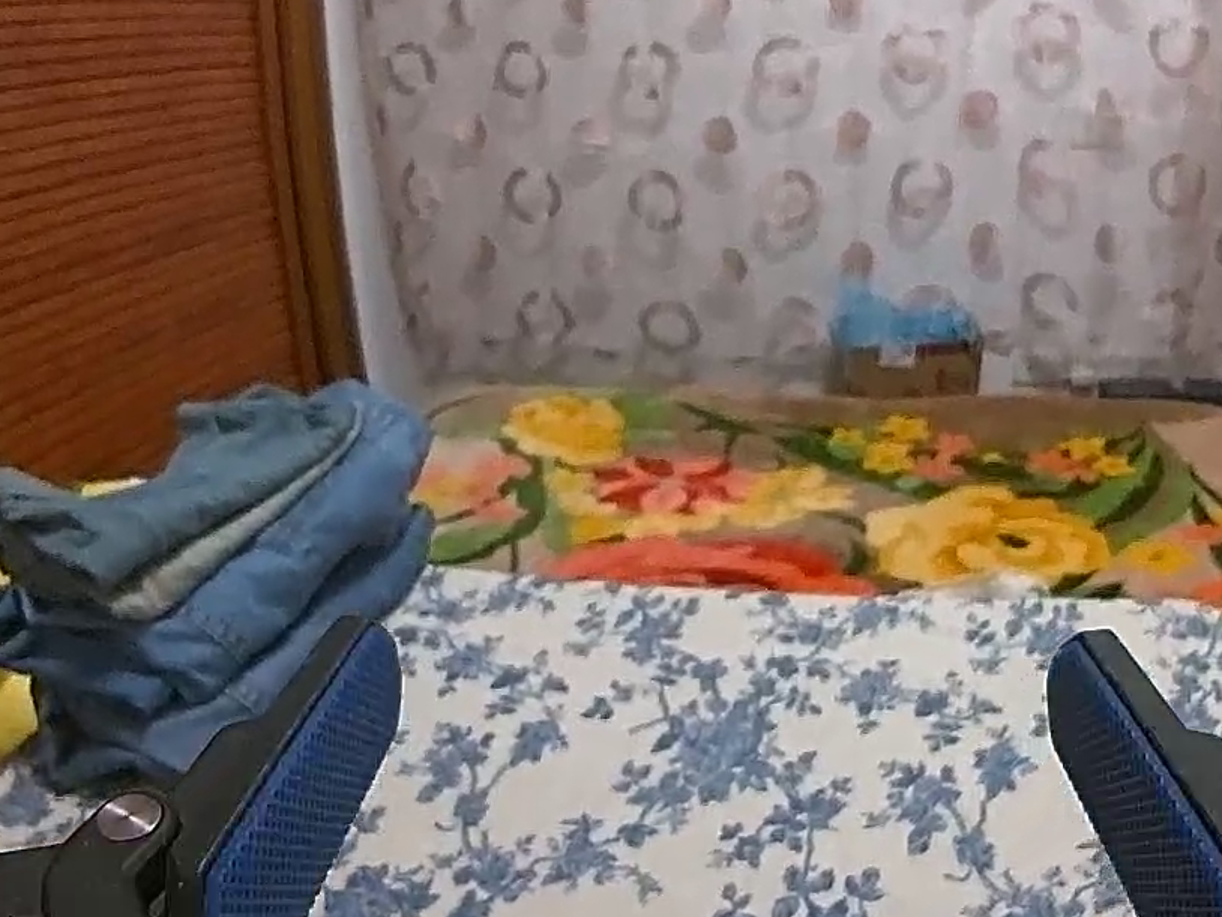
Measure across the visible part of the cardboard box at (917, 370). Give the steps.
Actual span ≈ 31.6 cm
Edges: (838, 374), (979, 368)
Apparent span = sqrt((979 - 838)^2 + (374 - 368)^2) = 141 px
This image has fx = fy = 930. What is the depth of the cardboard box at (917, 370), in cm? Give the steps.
Depth = focal length * actual span / apparent span = 930 * 31.6 / 141 = 208.4 cm
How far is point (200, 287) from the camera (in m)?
1.16
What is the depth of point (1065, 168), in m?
2.01
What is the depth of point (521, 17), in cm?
212.0
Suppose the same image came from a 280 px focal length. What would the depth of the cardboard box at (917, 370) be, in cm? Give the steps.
Depth = focal length * actual span / apparent span = 280 * 31.6 / 141 = 62.8 cm
